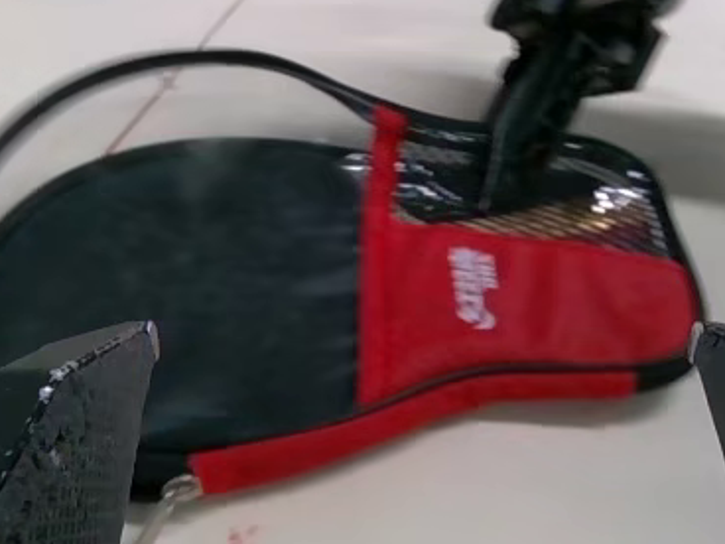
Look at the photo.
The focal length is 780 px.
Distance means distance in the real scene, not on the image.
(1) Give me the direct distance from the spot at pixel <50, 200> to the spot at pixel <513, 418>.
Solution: It comes to 0.200 m.
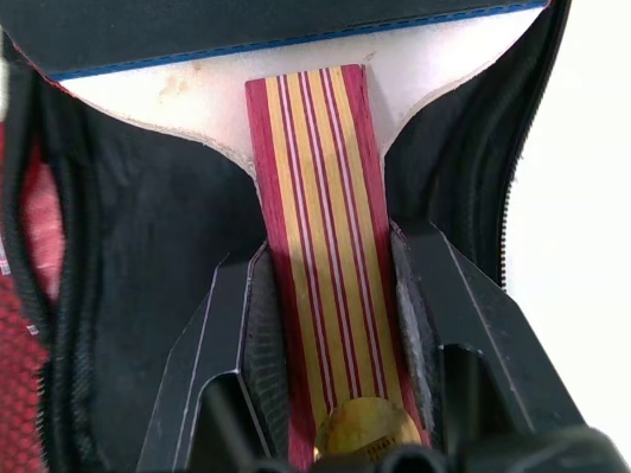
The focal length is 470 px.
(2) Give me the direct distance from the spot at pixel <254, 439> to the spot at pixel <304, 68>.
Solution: It comes to 0.076 m.
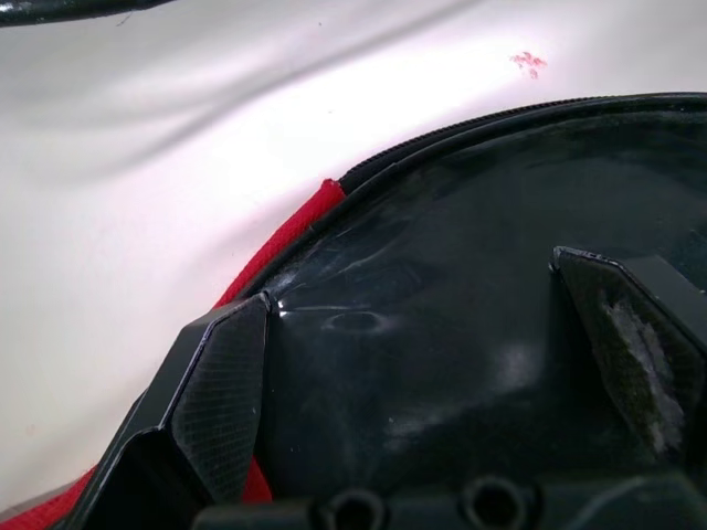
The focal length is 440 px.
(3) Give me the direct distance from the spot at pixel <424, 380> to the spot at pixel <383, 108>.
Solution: It comes to 0.090 m.
